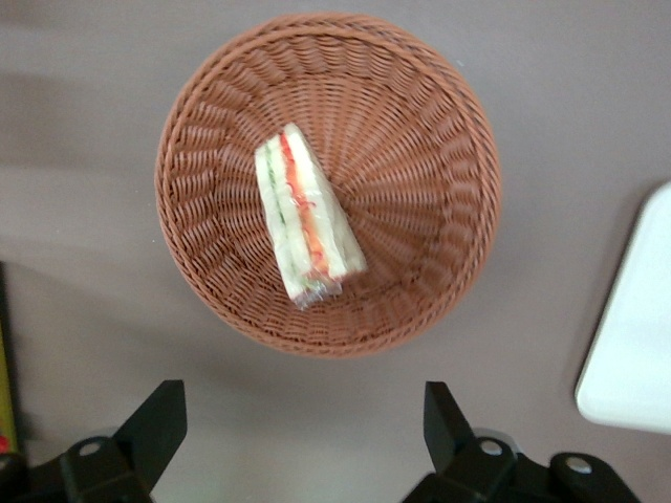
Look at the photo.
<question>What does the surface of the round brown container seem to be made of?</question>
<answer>Woven wicker or a similar material</answer>
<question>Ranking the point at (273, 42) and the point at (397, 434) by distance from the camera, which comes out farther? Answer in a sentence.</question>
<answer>It would be the point at (397, 434).</answer>
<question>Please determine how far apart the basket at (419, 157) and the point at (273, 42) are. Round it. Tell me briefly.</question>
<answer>Roughly 15 centimeters in a straight line.</answer>
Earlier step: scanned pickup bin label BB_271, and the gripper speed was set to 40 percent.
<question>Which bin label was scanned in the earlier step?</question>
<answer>The scanned pickup bin label was BB_271.</answer>
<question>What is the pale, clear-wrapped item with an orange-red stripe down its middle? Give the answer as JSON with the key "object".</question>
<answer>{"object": "sandwich"}</answer>
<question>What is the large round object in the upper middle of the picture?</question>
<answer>A woven basket</answer>
